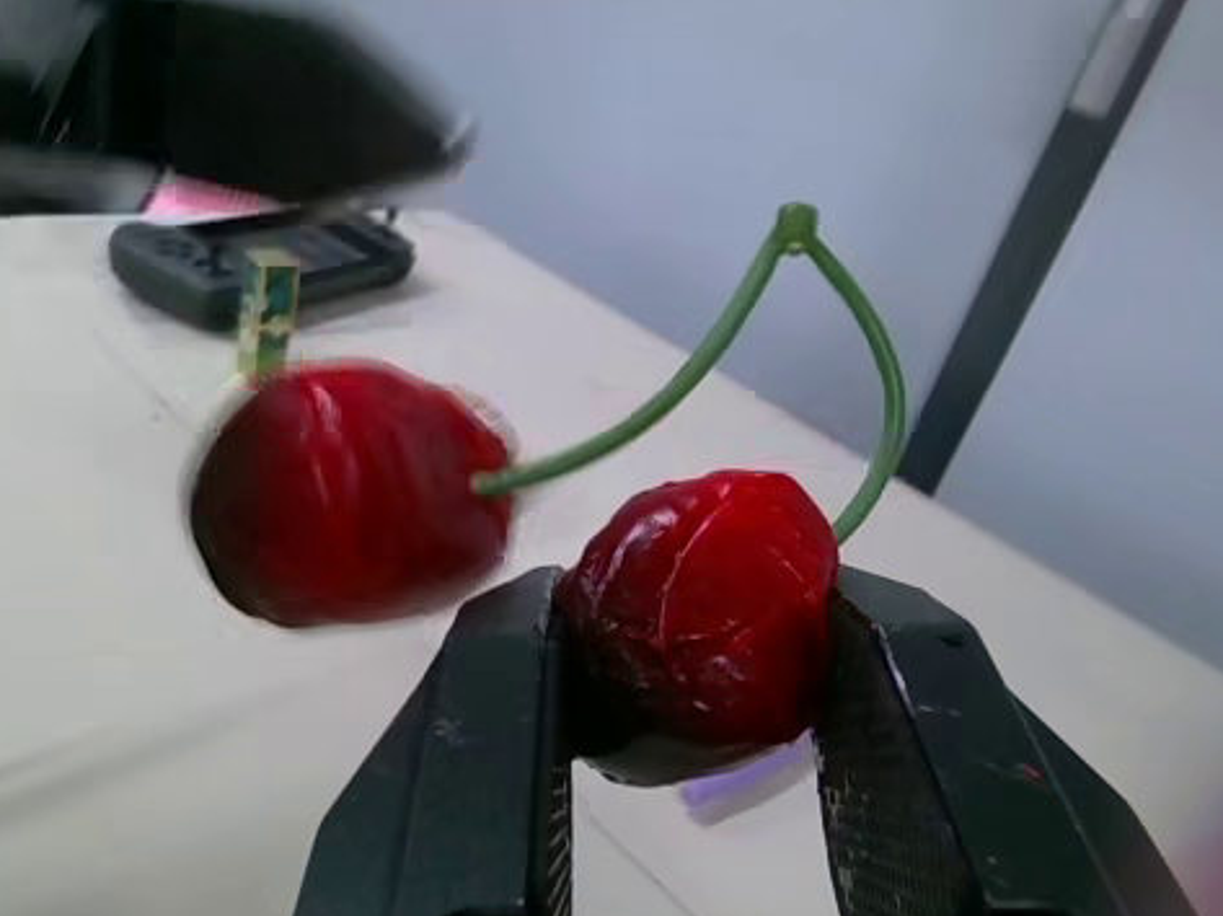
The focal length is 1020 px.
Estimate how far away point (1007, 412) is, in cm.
75.7
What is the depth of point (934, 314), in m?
0.78
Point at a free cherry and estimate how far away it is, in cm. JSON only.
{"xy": [345, 498], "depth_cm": 8.9}
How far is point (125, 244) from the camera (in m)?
0.58
